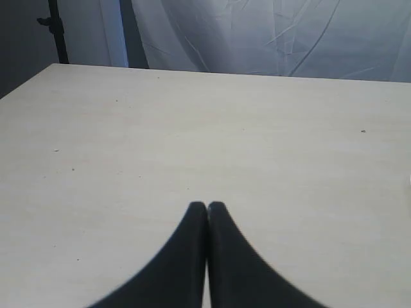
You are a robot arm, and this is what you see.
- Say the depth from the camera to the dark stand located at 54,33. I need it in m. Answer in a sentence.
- From where the picture was taken, the dark stand located at 54,33 is about 0.758 m away.
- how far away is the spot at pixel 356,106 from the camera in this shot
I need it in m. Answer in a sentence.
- The spot at pixel 356,106 sits 0.560 m from the camera.
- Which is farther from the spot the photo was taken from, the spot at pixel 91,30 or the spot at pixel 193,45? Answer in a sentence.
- As for the spot at pixel 91,30 and the spot at pixel 193,45, the farther away is the spot at pixel 91,30.
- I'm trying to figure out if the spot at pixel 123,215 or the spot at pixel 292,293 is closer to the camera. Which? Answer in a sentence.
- For the spot at pixel 123,215 versus the spot at pixel 292,293, closer to the camera is the spot at pixel 292,293.
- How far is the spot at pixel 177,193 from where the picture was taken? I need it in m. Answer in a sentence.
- The depth at the spot at pixel 177,193 is 0.377 m.
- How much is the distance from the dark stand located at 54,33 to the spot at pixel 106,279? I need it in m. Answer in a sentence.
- The Euclidean distance from the dark stand located at 54,33 to the spot at pixel 106,279 measures 0.662 m.
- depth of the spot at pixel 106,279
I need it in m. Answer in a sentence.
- The spot at pixel 106,279 has a depth from the camera of 0.286 m.
